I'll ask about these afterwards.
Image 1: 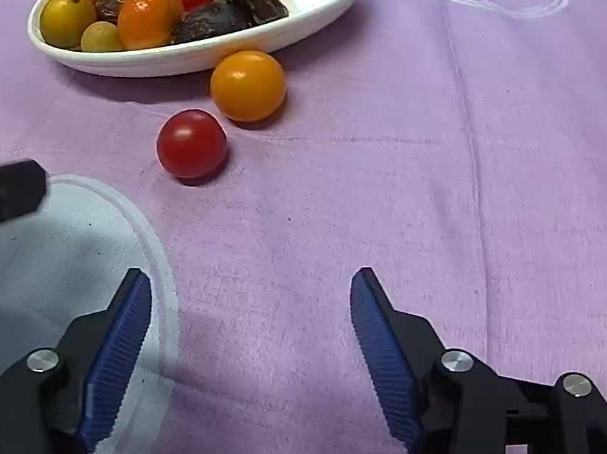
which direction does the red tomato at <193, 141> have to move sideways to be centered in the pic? right
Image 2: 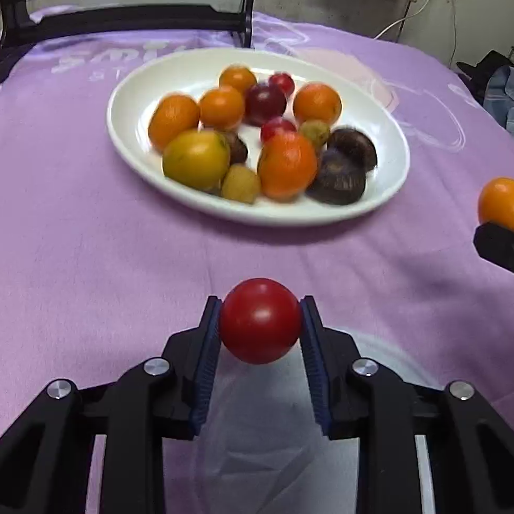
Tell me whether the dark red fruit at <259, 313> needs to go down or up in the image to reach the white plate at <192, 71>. up
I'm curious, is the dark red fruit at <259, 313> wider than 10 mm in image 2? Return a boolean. true
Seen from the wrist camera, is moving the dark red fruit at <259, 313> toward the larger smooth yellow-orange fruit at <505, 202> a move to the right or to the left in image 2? right
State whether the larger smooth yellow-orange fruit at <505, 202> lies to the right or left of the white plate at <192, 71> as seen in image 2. right
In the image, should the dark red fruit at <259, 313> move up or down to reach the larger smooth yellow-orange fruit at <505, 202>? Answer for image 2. up
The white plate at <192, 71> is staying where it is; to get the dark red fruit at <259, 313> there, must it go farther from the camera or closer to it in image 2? farther
